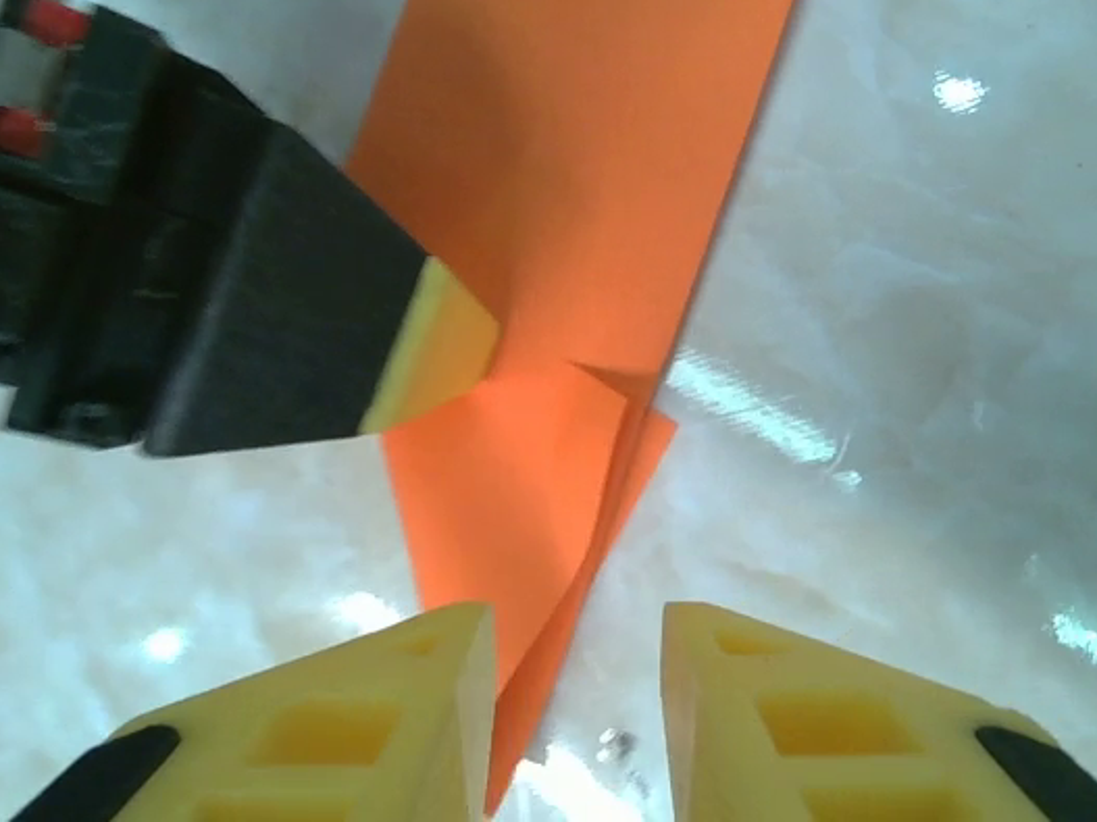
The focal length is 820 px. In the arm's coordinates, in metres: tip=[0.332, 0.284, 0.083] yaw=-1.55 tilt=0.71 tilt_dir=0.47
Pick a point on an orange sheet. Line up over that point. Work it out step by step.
Orange sheet: pixel (558, 123)
Where the gripper would land: (708, 571)
Error right in the image ≈ -0.030 m
Error up in the image ≈ 0.098 m
Image right, in the arm's axes = (cos(yaw), sin(yaw)) = (cos(-1.55), sin(-1.55)) = (0.021, -1.000)
Image up, in the arm's axes = (-sin(yaw), cos(yaw)) = (1.000, 0.021)
Move = error right × image right + error up × image up = -0.030 × (0.021, -1.000) + 0.098 × (1.000, 0.021) = (0.097, 0.032) m
Target = tip + move = (0.332, 0.284) + (0.097, 0.032) = (0.429, 0.316) m
Length of the move = √(0.097² + 0.032²) = 0.102 m
Lined up before moving (within 0.02 m)? 0.102 ≥ 0.02, so no
